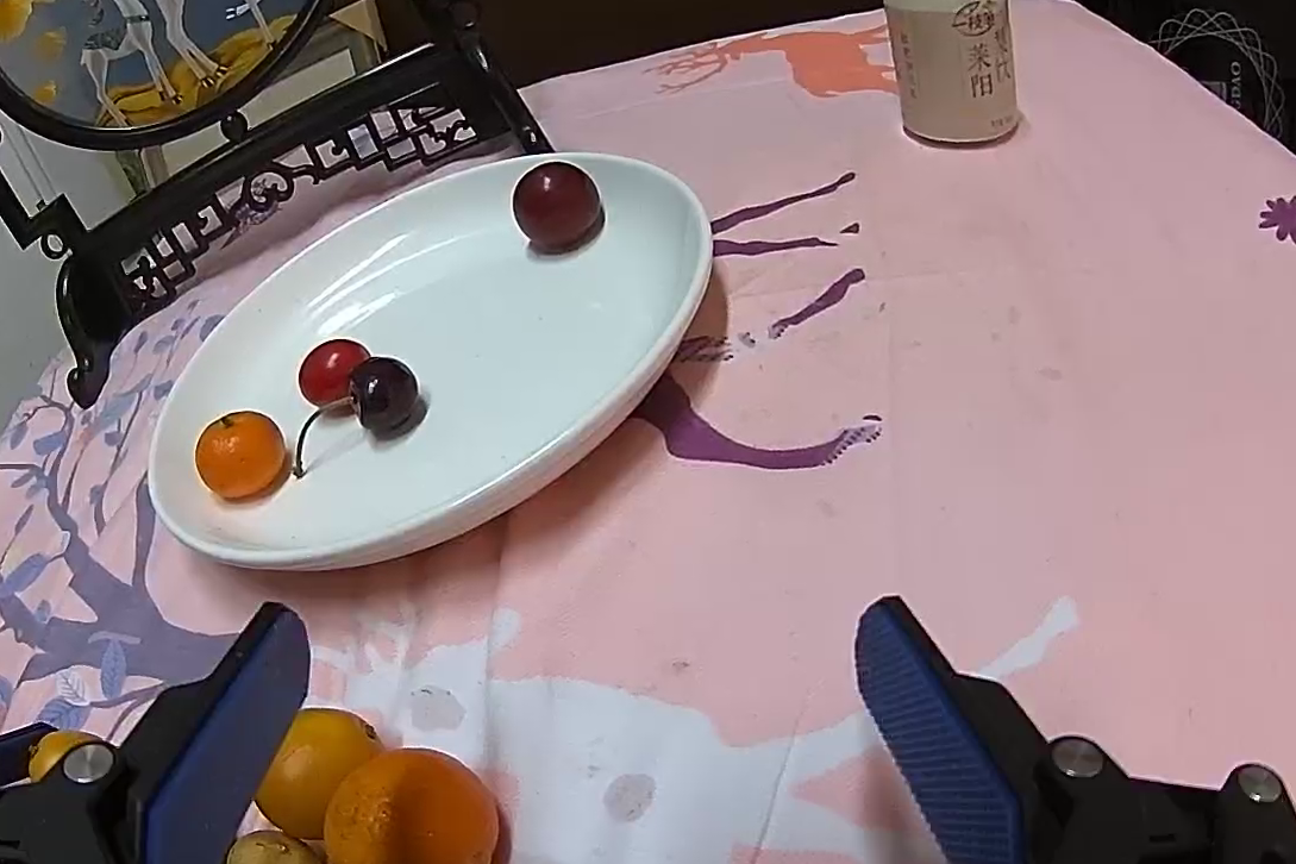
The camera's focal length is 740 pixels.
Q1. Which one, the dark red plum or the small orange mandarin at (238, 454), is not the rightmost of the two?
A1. the small orange mandarin

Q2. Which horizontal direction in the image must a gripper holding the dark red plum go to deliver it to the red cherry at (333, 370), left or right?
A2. left

